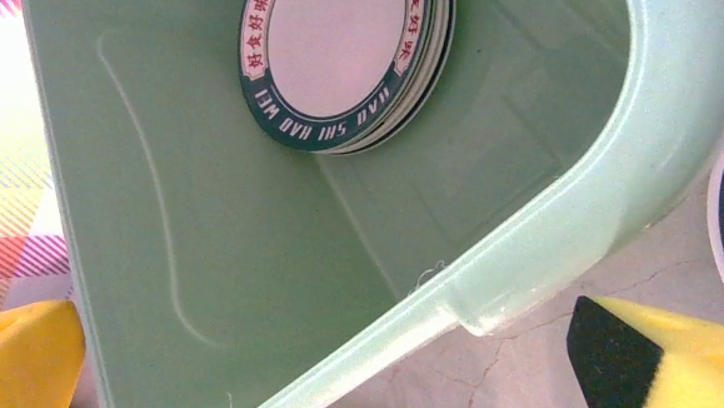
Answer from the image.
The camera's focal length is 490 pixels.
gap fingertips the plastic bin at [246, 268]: 20 cm.
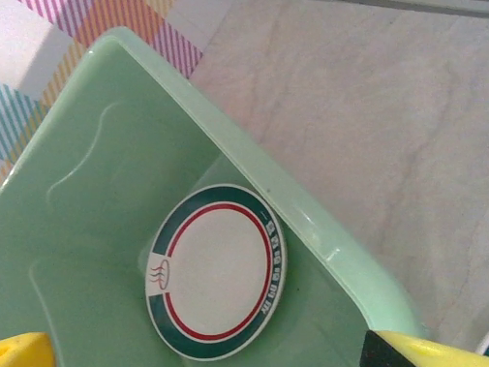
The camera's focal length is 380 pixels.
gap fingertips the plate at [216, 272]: 30 cm.
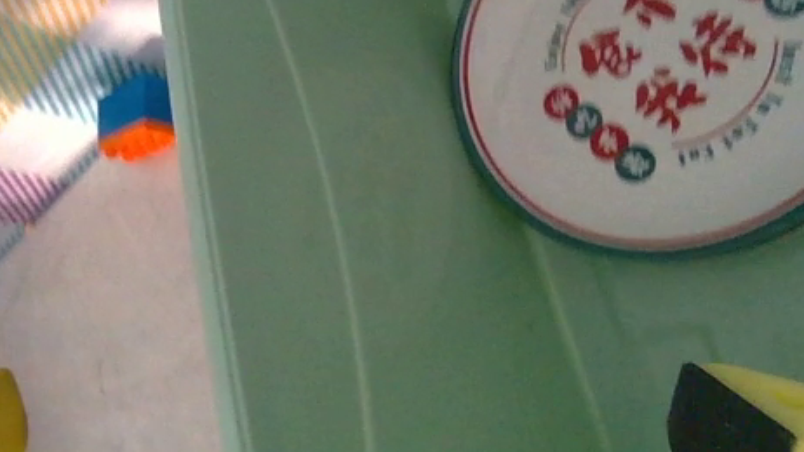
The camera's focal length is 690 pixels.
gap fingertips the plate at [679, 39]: 26 cm.
